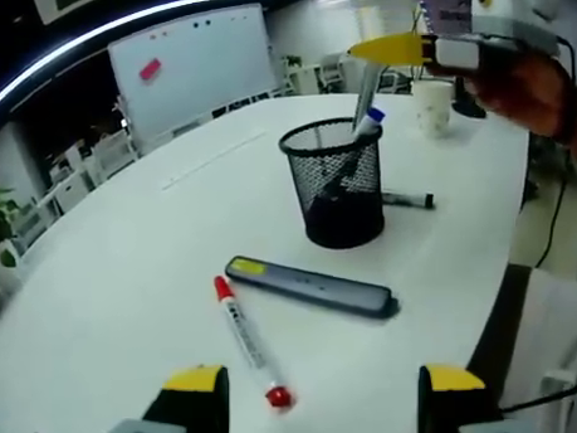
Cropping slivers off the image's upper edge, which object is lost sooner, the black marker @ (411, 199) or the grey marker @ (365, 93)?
The grey marker
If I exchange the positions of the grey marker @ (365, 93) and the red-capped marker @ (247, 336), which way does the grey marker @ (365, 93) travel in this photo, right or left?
Left
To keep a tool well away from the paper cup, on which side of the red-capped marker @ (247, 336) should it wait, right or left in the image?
Left
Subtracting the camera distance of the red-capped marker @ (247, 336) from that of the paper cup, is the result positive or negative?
Positive
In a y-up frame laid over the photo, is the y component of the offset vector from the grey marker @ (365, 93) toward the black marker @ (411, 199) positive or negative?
Negative
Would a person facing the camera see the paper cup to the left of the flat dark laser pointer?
Yes
